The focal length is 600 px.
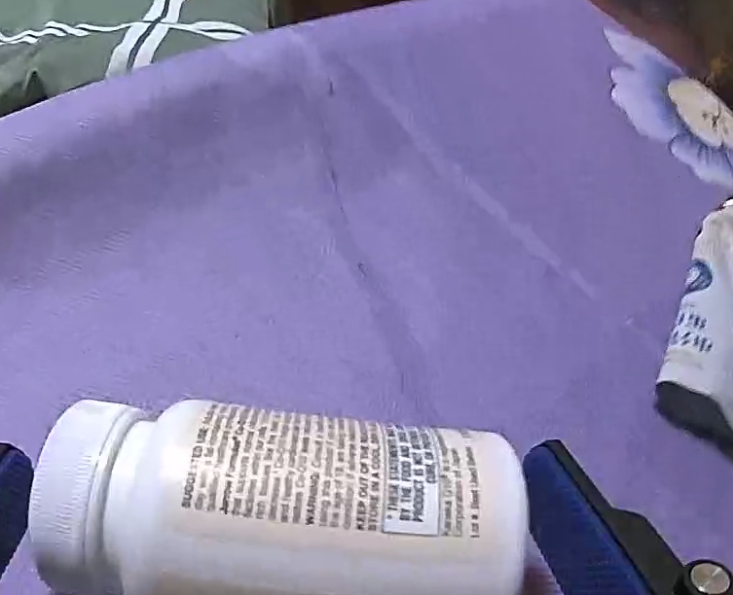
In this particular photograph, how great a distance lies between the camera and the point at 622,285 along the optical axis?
19.9 cm

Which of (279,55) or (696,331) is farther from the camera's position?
(279,55)

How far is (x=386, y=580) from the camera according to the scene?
84 millimetres

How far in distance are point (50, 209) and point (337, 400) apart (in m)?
0.11

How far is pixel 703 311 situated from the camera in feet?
0.58

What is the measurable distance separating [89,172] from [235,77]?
2.62 inches

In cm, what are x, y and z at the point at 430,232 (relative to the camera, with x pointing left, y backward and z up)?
(-2.2, -19.8, 2.1)

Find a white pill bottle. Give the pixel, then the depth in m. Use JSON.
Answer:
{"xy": [285, 528], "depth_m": 0.086}

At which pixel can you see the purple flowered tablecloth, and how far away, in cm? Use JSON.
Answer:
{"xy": [275, 231], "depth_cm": 18.6}

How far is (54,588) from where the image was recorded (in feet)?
0.29

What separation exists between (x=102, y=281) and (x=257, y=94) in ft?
0.30

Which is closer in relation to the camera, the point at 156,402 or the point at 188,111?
the point at 156,402

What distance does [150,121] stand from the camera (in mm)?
189

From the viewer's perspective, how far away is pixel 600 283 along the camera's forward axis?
0.20 m

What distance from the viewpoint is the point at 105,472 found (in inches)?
3.48

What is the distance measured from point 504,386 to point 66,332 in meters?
0.12

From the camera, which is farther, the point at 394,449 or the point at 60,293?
the point at 60,293

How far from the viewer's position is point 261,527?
8.5 centimetres

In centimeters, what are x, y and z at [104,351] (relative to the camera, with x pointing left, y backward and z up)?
(7.0, -15.0, -1.5)
